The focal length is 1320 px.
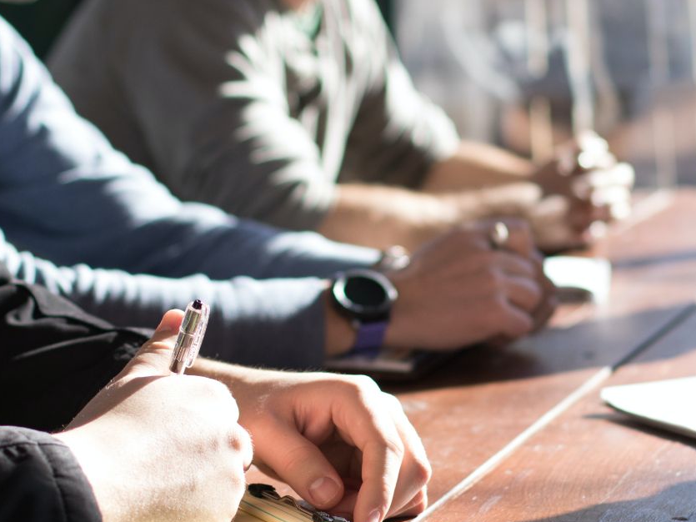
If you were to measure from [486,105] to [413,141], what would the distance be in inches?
89.4

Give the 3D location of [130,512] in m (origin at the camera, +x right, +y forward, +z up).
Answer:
(-0.12, 0.74, -0.14)

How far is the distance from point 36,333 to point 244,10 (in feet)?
3.52

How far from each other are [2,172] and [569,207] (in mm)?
782

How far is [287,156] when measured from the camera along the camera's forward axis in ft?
6.15

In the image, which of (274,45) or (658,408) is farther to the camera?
(274,45)

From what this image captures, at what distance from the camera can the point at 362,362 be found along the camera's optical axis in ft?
4.07

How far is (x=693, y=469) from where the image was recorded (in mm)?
916

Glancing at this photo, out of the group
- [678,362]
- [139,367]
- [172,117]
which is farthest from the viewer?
[172,117]

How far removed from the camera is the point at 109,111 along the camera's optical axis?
208cm

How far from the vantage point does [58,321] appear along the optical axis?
1059 mm

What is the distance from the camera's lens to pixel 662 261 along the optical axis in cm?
172

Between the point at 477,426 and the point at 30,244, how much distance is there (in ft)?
2.37

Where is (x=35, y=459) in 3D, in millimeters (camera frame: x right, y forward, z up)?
(-158, 692, -101)

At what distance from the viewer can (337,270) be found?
1489 mm

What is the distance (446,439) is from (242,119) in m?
0.97

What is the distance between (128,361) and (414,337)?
1.15 ft

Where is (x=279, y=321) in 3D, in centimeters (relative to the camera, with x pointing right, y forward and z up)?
(-6, 125, -6)

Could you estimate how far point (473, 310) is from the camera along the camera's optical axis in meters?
1.26

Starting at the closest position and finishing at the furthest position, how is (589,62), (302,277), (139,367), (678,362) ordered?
1. (139,367)
2. (678,362)
3. (302,277)
4. (589,62)

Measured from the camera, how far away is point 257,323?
1.25 m

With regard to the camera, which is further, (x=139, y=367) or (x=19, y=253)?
(x=19, y=253)

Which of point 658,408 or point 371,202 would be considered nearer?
point 658,408
